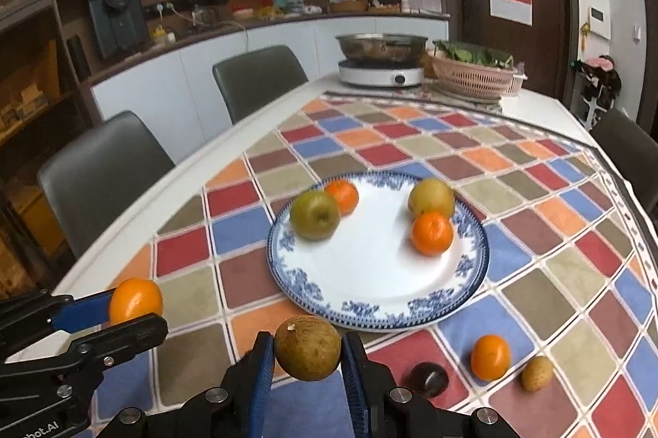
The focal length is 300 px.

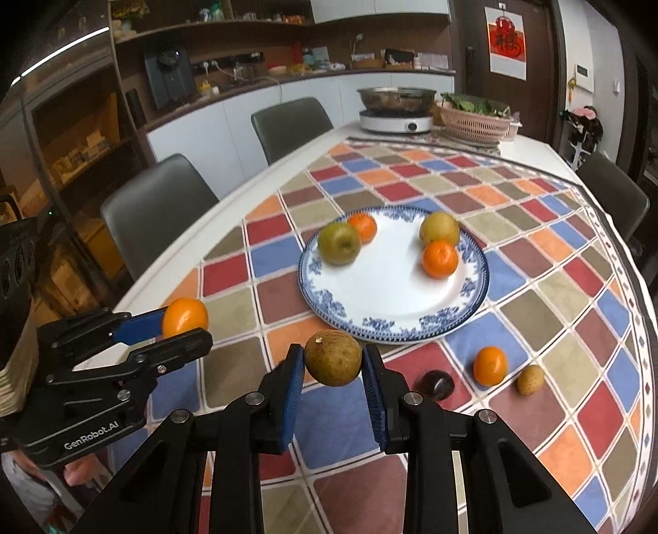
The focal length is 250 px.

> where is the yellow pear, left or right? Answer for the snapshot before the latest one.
right
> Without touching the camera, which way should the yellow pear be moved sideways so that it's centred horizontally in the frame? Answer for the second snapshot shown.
left
